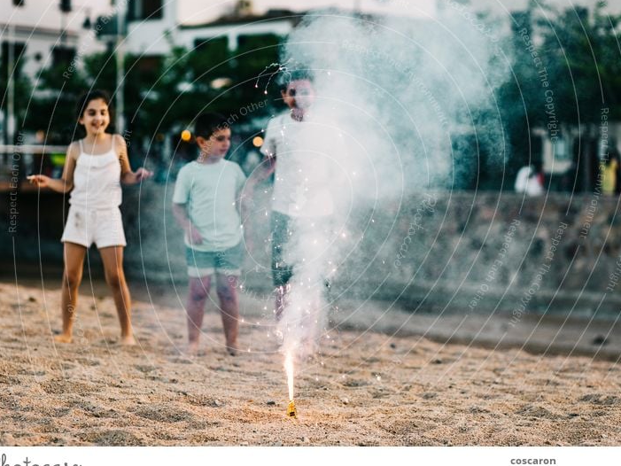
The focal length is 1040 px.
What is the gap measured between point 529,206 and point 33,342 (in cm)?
1322

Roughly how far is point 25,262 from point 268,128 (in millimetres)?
18581

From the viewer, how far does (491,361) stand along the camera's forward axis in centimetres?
971

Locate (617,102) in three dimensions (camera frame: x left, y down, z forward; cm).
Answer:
(-705, -300, 2399)

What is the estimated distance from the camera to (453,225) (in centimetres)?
2084

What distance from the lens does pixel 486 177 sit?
22288mm

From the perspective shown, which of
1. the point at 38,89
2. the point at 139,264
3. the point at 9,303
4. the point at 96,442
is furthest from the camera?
the point at 38,89

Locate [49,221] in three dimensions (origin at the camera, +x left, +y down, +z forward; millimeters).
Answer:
(7012, -321, 27842)

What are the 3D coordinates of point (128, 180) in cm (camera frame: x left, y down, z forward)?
(144, -42, 821)

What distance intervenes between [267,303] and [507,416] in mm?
7986

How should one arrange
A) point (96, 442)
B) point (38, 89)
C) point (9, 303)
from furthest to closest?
point (38, 89) → point (9, 303) → point (96, 442)

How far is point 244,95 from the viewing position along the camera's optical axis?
1217 inches

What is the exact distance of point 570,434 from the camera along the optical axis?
20.8ft

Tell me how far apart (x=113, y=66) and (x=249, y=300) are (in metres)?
19.4

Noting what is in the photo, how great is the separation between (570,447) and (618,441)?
48 cm

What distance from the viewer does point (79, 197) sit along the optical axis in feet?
27.0

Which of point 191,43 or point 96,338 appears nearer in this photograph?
point 96,338

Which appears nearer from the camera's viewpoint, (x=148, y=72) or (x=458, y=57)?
(x=458, y=57)

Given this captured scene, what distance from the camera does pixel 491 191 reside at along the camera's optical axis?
2132 centimetres

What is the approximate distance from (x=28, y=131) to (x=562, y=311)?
18078mm

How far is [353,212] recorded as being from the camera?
44.3ft

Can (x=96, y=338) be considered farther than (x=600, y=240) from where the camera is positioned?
No

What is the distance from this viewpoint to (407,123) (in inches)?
464
